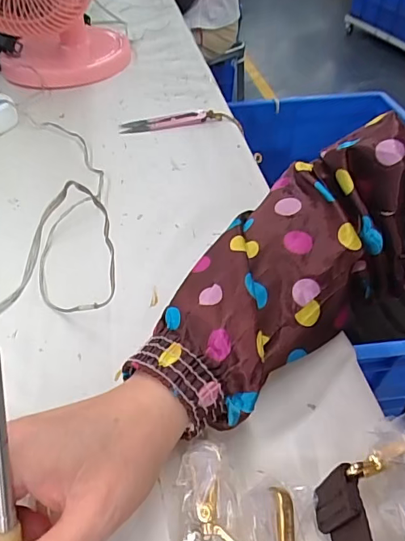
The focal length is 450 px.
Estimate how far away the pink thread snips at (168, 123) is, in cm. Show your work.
Endpoints: (119, 130), (207, 115)
Real span ≈ 10.6 cm
Span in the image = √((207 − 119)² + (130 − 115)²) = 89 px
Depth = focal length × real span / span in the image = 450 × 10.6 / 89 = 53.6 cm
